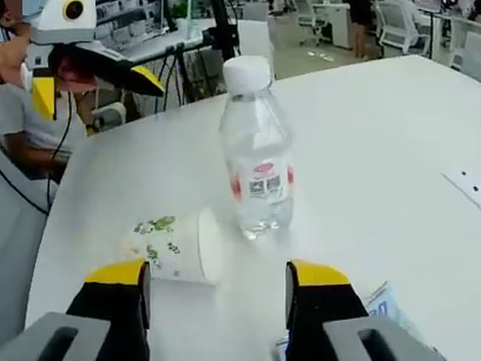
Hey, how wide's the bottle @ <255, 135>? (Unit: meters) 0.050 meters
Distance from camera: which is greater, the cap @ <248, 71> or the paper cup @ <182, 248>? the paper cup
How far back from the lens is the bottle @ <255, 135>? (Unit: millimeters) 167 millimeters
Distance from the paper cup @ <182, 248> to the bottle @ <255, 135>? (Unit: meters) 0.104 meters
